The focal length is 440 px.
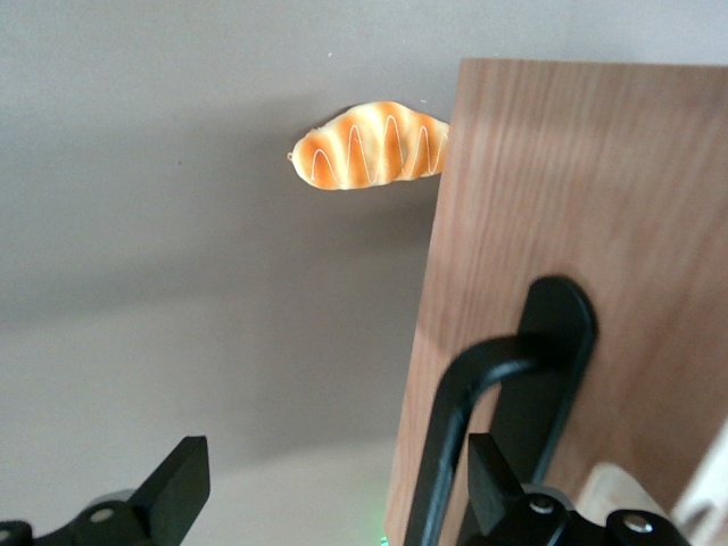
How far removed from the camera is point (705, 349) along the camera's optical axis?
0.318 ft

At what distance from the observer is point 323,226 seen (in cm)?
37.6

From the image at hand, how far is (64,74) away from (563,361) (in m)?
0.336

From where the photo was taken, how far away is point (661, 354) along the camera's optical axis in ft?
0.348

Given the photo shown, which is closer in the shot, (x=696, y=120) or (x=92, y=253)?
(x=696, y=120)

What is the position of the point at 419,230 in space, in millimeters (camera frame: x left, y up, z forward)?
(-47, 45, 402)

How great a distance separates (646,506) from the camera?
0.109 meters

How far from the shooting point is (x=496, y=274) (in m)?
0.160

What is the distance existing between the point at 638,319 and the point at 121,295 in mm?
363

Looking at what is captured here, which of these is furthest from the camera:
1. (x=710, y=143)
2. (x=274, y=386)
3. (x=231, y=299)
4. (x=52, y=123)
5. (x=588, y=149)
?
(x=274, y=386)

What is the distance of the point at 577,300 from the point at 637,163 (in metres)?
0.039

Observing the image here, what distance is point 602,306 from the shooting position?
0.394ft

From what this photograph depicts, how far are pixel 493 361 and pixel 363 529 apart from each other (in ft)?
1.775

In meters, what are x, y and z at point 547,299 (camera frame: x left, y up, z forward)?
(-0.055, -0.006, 0.134)

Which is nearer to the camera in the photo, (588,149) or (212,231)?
(588,149)

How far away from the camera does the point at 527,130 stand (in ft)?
0.465

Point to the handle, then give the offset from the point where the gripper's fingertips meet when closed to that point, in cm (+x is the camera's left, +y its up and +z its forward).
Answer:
(504, 398), offset (-6.0, 1.1, -0.9)

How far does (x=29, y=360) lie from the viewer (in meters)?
0.360
